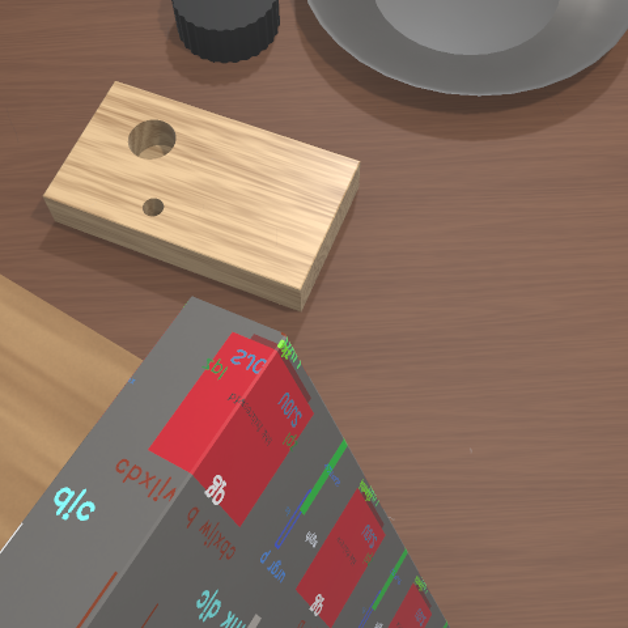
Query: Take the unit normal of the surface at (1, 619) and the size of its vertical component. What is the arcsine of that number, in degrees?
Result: 71°
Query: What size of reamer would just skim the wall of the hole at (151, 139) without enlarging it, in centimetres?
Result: 2.3 cm
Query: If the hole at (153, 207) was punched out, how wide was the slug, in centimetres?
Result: 1.0 cm
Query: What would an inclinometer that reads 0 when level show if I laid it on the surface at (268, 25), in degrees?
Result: 89°
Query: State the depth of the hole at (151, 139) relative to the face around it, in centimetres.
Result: 2.1 cm
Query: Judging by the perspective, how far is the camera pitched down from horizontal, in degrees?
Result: 64°
